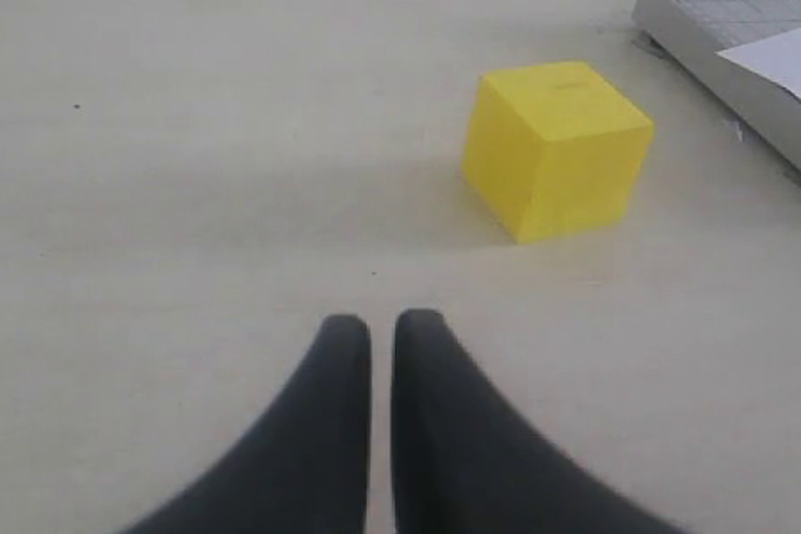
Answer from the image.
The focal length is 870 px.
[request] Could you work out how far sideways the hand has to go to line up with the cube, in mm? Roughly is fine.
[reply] Taken left-right from the claw, the cube is located 73 mm to the right.
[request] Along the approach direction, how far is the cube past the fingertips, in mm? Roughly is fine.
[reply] Along the tool axis, the cube sits beyond the tool tip by 253 mm.
